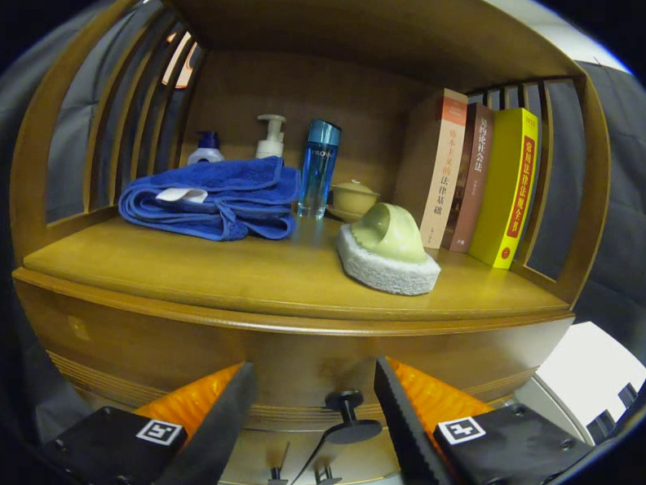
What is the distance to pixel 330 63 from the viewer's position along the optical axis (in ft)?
1.45

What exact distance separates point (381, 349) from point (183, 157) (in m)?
0.52

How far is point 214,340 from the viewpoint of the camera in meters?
0.14

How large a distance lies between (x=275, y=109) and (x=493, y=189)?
42.8 cm

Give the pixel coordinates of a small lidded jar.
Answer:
(354,196)

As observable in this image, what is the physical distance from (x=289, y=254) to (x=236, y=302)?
0.10 metres

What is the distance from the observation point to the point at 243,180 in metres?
0.28

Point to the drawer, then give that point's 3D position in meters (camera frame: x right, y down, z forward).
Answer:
(289, 357), at (-0.020, 0.079, 0.147)

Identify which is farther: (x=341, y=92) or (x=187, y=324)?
(x=341, y=92)

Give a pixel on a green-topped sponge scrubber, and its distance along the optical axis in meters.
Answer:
(389,251), 0.201 meters

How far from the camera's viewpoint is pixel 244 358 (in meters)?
0.14

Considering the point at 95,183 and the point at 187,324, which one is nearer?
the point at 187,324

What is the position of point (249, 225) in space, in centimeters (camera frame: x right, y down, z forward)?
(-7.6, -2.1, 27.1)

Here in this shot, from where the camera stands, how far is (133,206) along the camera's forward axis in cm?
23.2

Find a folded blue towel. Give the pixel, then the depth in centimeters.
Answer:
(211, 199), 24.9 centimeters

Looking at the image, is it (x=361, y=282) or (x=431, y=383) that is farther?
(x=361, y=282)

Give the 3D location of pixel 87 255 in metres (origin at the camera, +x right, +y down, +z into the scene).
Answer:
(-0.200, 0.008, 0.161)

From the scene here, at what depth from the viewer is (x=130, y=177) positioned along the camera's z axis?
30.1 centimetres

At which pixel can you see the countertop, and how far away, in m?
(241, 272), 0.191 m

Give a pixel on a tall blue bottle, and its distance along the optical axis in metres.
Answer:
[318, 167], 0.460 metres

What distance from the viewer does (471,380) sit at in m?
0.19

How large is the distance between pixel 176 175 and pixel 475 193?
1.419 feet

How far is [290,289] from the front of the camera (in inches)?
6.99
